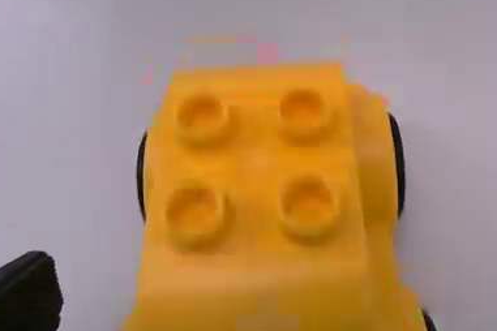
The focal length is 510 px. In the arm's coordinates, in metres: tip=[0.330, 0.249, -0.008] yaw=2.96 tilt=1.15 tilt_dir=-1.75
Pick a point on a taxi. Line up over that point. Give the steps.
Taxi: pixel (261, 256)
Going straight down, the gripper lands at: (304, 278)
Gap right in the picture ≈ -0.006 m
Gap up in the picture ≈ -0.004 m
Picture right, in the arm's axes = (cos(yaw), sin(yaw)) = (cos(2.96), sin(2.96)) = (-0.984, 0.181)
Picture up, in the arm's axes = (-sin(yaw), cos(yaw)) = (-0.181, -0.984)
Move = gap right × picture right + gap up × picture up = -0.006 × (-0.984, 0.181) + (-0.004) × (-0.181, -0.984) = (0.007, 0.003) m
Goal = tip + move = (0.330, 0.249) + (0.007, 0.003) = (0.337, 0.252) m
Distance to move = √(0.007² + 0.003²) = 0.008 m
Already lined up (within 0.02 m)? 0.008 < 0.02, so yes
